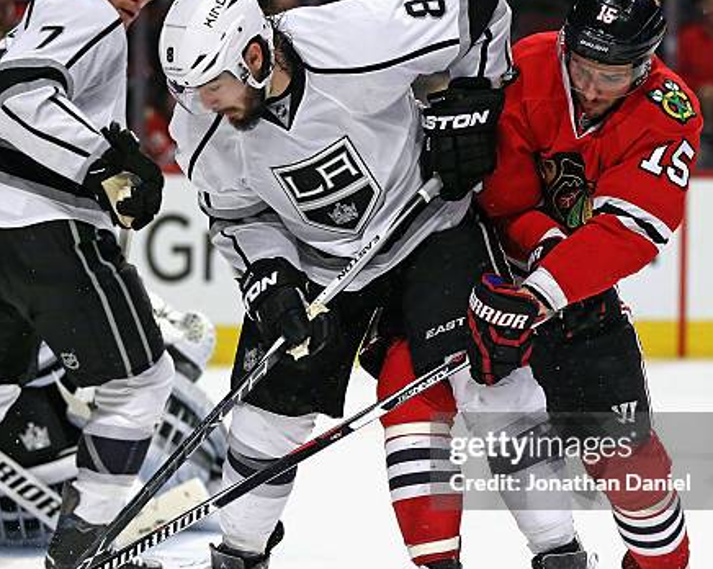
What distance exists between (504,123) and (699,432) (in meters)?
2.77

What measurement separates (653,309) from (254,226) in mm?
7940

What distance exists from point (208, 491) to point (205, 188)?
217cm

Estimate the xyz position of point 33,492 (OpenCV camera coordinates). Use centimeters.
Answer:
(-68, 44, 811)

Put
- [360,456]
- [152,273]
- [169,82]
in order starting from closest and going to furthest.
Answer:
[169,82] → [360,456] → [152,273]

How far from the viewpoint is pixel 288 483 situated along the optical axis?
6.70 meters

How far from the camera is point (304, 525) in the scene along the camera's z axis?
8.72m

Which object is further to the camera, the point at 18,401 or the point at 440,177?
the point at 18,401

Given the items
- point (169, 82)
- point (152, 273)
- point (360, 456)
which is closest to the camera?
point (169, 82)

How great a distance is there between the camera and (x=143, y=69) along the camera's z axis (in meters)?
14.1

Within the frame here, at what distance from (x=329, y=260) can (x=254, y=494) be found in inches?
16.9

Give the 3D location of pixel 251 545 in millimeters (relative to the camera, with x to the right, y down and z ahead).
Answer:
(-186, 459, 6768)

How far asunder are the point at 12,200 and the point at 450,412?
3.47 feet

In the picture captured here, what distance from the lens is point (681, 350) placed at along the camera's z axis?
1449cm

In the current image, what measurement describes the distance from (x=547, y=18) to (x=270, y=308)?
9050 mm

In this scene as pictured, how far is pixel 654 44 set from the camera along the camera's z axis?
20.3 ft

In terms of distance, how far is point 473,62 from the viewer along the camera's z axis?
259 inches

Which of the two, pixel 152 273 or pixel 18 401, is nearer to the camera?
pixel 18 401

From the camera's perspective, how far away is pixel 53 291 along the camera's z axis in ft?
23.1

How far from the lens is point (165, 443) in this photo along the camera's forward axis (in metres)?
8.71

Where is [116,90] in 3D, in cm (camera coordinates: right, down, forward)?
(-45, -36, 716)

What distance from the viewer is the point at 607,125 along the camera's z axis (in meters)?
6.31
